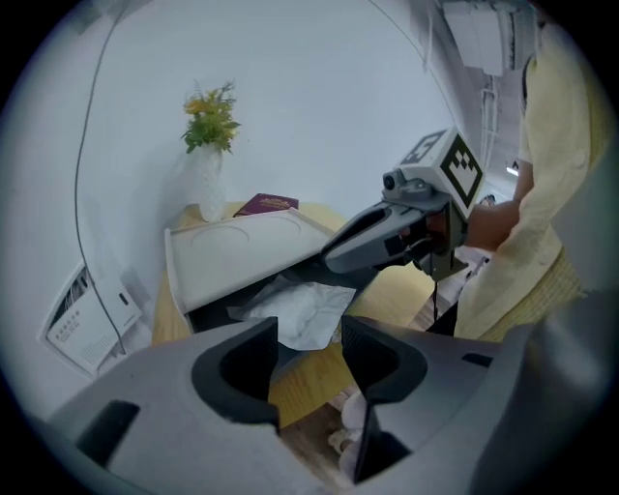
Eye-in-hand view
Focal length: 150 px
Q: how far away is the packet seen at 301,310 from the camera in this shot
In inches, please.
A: About 5.6 inches from the camera.
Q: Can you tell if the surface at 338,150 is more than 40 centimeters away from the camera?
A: yes
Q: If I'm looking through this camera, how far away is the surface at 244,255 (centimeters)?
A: It's roughly 17.2 centimeters from the lens.
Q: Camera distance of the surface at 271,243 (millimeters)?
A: 207 millimeters, roughly.
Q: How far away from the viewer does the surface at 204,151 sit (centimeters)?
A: 25.7 centimeters from the camera.
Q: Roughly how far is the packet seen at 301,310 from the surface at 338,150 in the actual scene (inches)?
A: I'd say 28.4 inches.
